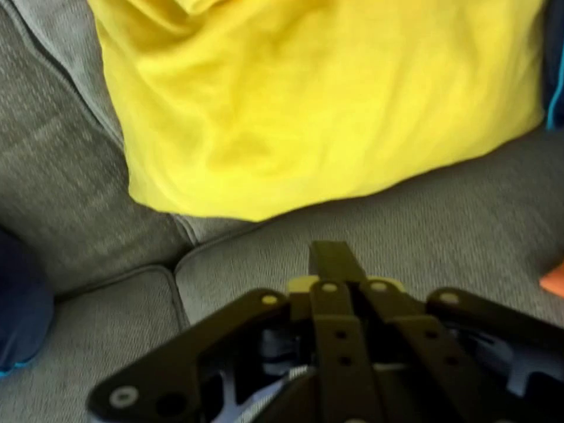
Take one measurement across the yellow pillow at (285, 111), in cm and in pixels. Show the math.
Actual size ≈ 34.8 cm
Opposite edges: (115, 111), (543, 111)
Size in pixels = 543 − 115 = 428 px
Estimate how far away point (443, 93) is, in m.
0.281
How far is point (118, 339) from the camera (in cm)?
45.4
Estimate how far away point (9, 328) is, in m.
0.402
